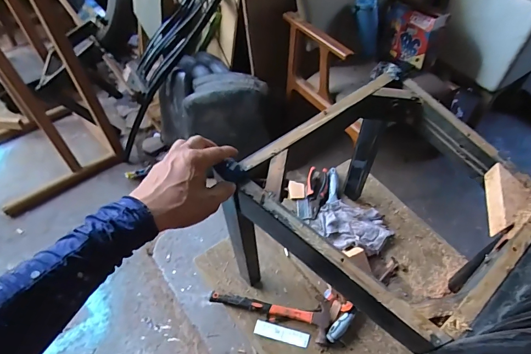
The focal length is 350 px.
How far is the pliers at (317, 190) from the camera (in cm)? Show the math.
Edge pixels: (314, 166), (312, 219)
Physical size parallel to the image plane ≈ 15.0 cm
Apparent size = √((314 - 312)² + (219 - 166)²) = 53 px
Distance from the camera = focal length · physical size / apparent size = 350 · 15.0 / 53 = 99.1 cm
